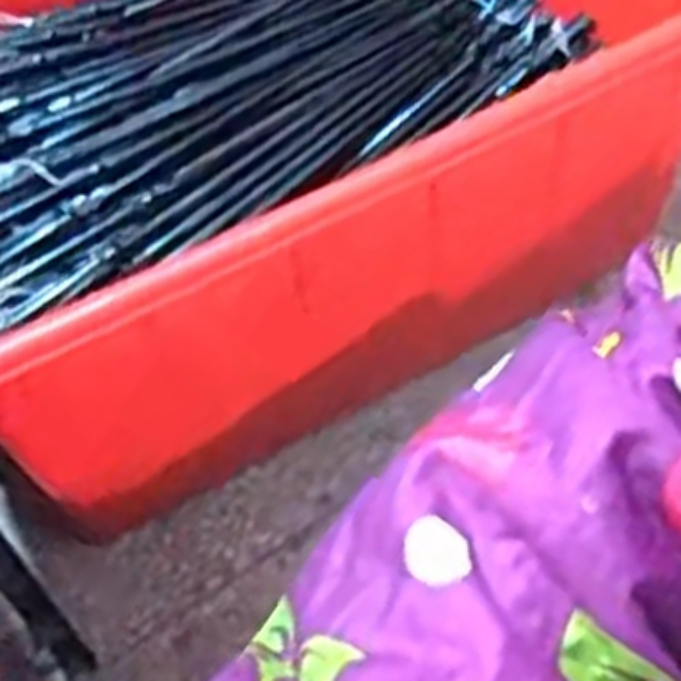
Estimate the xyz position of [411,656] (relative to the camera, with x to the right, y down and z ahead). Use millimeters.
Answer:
(16, 68, 263)

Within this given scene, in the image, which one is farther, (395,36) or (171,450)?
(395,36)

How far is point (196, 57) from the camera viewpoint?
3.706ft

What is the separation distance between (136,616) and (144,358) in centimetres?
25.0

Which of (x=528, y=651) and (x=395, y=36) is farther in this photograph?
(x=395, y=36)

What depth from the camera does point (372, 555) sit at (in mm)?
289

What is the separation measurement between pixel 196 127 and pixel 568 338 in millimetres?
832

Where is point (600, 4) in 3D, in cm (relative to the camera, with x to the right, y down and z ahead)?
(23.4, -30.3, 106.2)

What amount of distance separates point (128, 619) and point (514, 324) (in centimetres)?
44.0

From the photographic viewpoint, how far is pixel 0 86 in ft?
3.622

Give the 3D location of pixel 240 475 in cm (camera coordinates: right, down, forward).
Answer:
(-9.2, 12.5, 112.8)

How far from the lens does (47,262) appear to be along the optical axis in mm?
1027

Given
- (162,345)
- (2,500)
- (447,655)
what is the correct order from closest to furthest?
(447,655) < (162,345) < (2,500)

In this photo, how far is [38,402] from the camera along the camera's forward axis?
2.983 feet

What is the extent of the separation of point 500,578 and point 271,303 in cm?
72.2

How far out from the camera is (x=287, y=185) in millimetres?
1066

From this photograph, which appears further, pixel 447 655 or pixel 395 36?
pixel 395 36

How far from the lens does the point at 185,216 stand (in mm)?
1049

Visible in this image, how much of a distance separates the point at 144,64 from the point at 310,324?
0.319m

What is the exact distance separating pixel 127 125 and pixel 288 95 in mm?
151

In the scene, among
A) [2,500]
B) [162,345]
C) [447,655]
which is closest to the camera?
[447,655]

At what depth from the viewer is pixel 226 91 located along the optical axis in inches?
43.88

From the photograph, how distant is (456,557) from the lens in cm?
27.5
